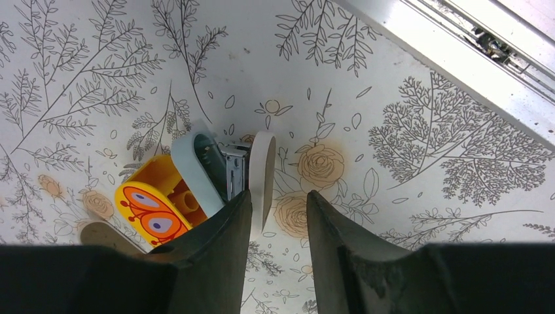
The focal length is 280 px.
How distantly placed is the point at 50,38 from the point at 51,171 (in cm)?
10.2

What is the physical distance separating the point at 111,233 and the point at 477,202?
256 mm

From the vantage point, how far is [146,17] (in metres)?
0.138

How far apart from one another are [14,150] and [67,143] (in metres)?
0.051

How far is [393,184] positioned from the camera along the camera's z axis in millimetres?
160

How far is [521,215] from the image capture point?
0.155m

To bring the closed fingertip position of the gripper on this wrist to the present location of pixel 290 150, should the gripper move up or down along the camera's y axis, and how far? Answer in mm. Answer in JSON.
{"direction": "up", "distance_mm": 24}

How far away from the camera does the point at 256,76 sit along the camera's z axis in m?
0.143

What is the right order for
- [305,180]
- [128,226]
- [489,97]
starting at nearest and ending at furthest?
1. [489,97]
2. [305,180]
3. [128,226]

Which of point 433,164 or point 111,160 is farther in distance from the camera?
point 111,160

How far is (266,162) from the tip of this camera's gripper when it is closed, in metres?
0.020

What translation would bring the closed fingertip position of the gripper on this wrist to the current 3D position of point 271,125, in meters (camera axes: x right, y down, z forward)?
(-0.004, -0.037, 0.006)

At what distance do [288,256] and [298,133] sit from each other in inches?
3.92

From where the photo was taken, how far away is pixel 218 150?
0.151 meters

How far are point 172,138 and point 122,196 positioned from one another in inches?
1.71

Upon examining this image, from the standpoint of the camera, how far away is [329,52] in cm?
13.1

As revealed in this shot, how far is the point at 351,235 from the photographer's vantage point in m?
0.084

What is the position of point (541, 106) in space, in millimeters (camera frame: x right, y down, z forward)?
(118, -24, 127)

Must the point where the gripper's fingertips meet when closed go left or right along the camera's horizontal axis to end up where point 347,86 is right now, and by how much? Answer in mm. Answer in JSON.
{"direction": "right", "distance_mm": 34}

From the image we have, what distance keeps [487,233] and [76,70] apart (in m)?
0.257

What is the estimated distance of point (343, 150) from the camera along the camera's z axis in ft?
0.509

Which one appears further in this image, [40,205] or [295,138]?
[40,205]

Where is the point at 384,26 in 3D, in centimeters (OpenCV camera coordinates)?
(4.5, -5.8, 12.1)

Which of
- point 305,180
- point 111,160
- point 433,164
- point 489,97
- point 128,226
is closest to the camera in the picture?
point 489,97

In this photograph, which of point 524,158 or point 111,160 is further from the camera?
point 111,160

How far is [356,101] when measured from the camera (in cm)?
14.0

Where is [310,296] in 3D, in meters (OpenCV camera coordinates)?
(0.024, 0.110, 0.226)
